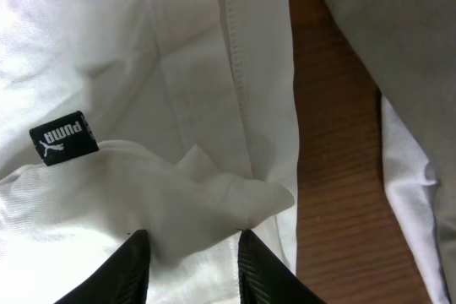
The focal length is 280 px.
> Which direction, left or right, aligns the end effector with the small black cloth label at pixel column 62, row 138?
Left
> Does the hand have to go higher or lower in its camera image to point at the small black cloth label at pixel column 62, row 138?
Up
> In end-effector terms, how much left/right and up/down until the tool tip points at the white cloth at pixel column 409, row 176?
Right 89 mm, then up 15 mm
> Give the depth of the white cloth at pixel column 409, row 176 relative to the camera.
112 mm
